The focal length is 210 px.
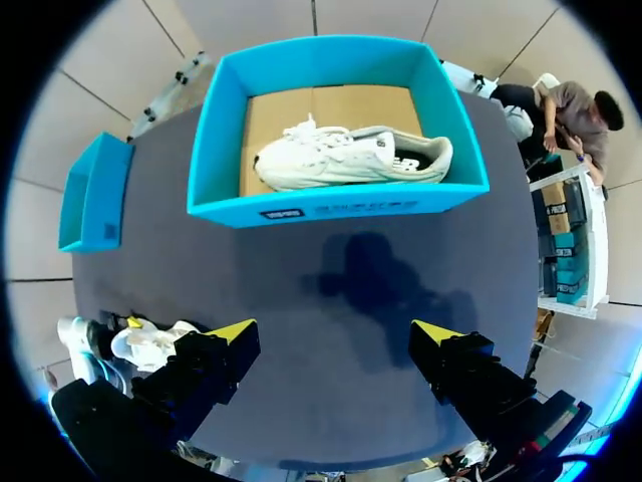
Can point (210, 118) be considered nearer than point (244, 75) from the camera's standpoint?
Yes

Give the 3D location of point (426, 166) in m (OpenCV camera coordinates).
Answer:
(0.146, -0.128, 0.296)

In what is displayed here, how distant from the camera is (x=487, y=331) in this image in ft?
1.10

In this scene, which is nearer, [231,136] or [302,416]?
[231,136]

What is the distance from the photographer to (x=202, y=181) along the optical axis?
0.23 m

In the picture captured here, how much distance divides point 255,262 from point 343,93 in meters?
0.37

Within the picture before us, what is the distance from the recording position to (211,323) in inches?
13.22

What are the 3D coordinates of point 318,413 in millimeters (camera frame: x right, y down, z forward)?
(-33, 333, 328)

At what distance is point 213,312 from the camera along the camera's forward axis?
1.107 feet

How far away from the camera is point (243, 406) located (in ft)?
1.07

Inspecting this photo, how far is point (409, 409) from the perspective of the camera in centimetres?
32.8

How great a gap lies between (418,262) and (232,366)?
0.33 meters

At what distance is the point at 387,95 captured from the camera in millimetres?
351

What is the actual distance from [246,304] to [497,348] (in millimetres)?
542

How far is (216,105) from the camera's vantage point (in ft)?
0.77

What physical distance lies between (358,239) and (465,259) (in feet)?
0.69
